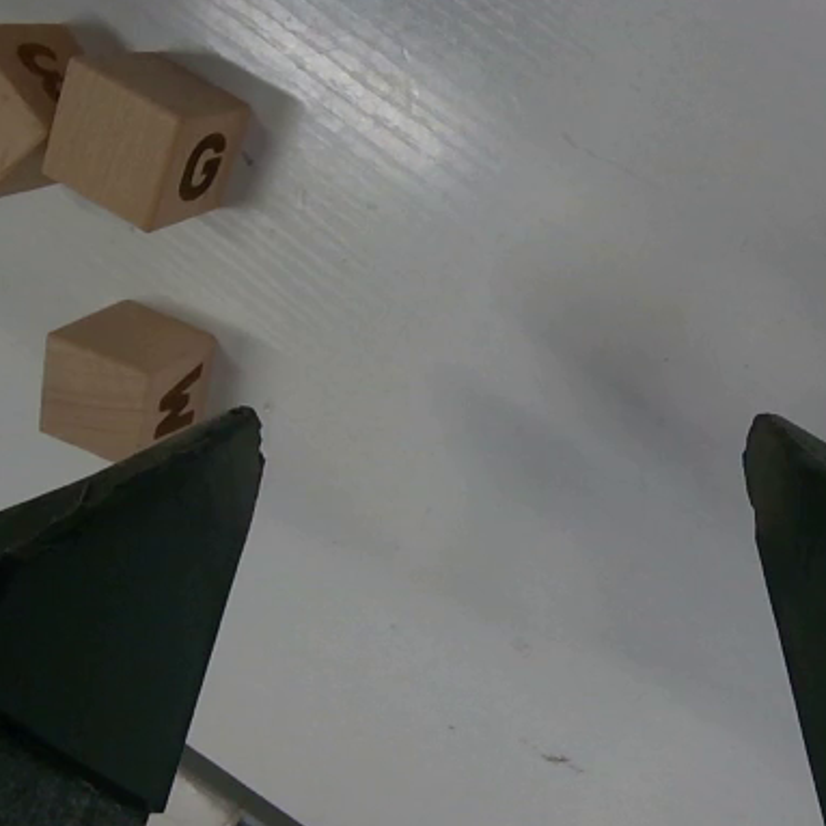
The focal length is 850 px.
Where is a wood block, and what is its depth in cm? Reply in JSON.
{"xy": [128, 372], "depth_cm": 20.7}
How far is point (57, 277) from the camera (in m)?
0.238
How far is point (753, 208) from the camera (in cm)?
19.0
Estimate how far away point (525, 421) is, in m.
0.220
